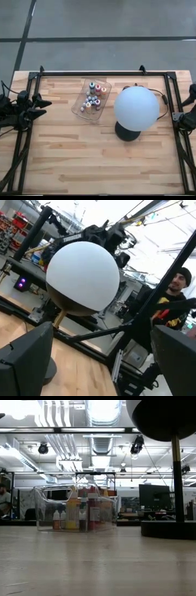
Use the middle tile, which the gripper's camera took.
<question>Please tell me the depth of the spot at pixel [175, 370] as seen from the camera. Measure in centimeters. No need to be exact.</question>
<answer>9</answer>
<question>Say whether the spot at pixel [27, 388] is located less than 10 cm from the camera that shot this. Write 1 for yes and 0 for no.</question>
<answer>1</answer>
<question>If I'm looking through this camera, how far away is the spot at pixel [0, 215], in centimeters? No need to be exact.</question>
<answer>429</answer>
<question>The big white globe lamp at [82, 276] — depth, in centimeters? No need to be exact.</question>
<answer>47</answer>
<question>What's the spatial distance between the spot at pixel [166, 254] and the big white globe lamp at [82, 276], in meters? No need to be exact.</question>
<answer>5.02</answer>
